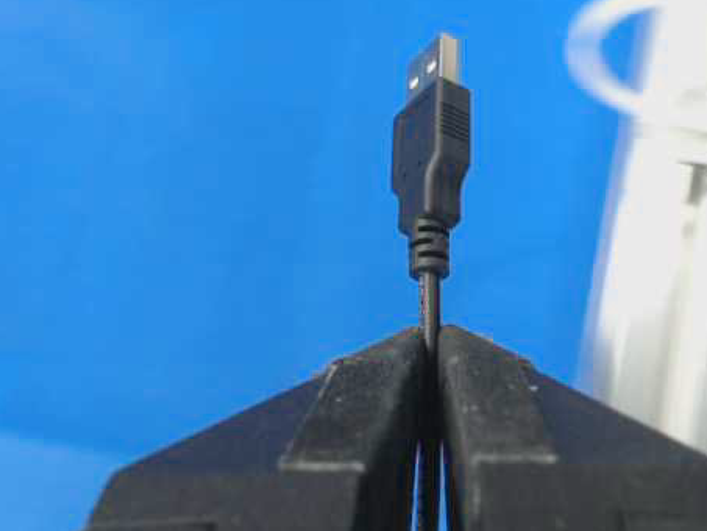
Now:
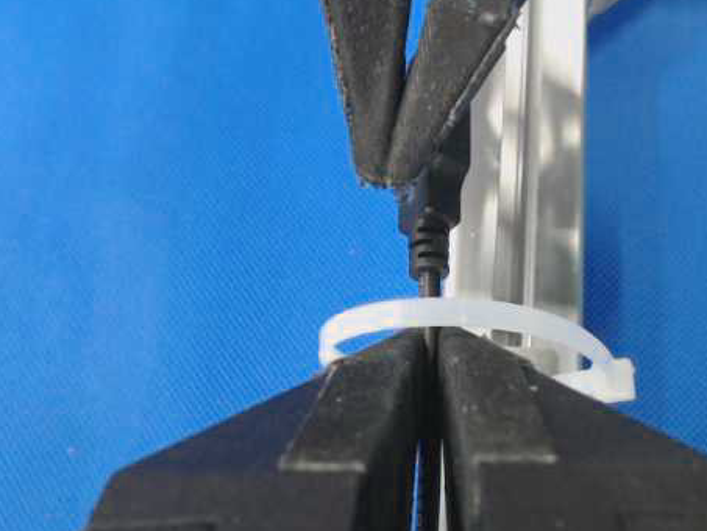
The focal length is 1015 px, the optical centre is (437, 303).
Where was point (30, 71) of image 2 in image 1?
out of view
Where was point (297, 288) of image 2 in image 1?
[511, 58]
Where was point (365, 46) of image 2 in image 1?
moved
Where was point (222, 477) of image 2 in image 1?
on the gripper
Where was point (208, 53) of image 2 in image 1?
out of view
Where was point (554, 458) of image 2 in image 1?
on the gripper
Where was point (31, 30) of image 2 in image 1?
out of view
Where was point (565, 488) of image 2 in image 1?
on the gripper
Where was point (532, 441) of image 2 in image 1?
on the gripper
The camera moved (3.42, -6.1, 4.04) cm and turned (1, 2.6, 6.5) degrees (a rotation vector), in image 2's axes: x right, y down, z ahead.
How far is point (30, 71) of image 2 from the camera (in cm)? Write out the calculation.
Same point in image 1: out of view, so can't triangulate
Depth ≈ 27.0 cm
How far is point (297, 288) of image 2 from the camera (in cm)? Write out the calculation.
Same point in image 1: (511, 58)
Lens distortion: small
With the camera's turn undone = (511, 58) rotated by (-1, -2.6, -6.5) degrees = (438, 73)
Shift in y = 73 − 288 = -215 px
Pixels from centre = 73 − 303 = -230 px
Depth = (focal length × move down − pixels from centre × move ahead) ÷ shift = (1015 × (-6.1) − (-230) × 4.04) ÷ (-215) = (-6191.5 − (-929.2)) ÷ (-215) = -5262.3 ÷ (-215) = 24.5 cm
